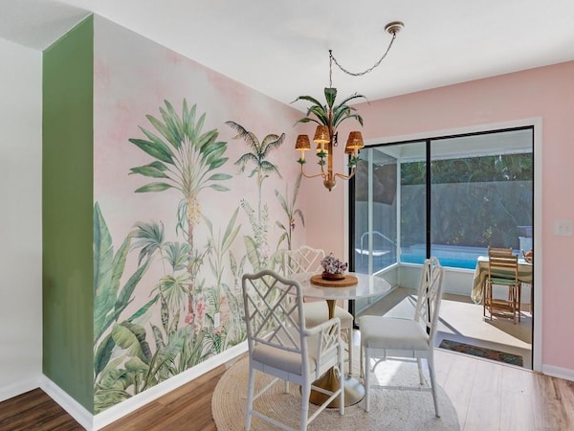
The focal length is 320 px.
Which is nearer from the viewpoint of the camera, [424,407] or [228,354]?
[424,407]

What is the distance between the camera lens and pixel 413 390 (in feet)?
7.19

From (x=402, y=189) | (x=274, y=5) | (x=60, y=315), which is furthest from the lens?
(x=402, y=189)

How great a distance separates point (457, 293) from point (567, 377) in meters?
1.04

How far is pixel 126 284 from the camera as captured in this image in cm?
220

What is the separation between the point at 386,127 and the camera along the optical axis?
3525 millimetres

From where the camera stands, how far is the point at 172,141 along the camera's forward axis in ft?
8.12

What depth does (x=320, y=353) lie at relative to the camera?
75.0 inches

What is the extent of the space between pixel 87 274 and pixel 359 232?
9.29 feet

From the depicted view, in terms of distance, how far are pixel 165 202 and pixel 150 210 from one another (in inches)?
5.2

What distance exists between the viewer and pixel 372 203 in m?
3.85

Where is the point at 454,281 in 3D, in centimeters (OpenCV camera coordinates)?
(176, 69, 338)

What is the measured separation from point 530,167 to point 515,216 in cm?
47

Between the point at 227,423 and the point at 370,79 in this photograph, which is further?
the point at 370,79

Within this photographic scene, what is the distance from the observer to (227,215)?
2.98m

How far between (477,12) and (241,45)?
1.59 metres

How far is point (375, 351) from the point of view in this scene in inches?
86.5

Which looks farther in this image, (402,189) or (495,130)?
(402,189)

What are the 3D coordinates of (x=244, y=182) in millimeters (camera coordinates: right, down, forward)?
(-418, -326, 3179)

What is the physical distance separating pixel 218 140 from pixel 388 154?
1.94m

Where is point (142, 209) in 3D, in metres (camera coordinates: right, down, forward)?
(-1.02, -0.04, 2.28)

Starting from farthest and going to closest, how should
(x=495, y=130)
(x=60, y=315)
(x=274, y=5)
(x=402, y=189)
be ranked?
(x=402, y=189) → (x=495, y=130) → (x=60, y=315) → (x=274, y=5)

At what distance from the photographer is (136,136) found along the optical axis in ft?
7.36
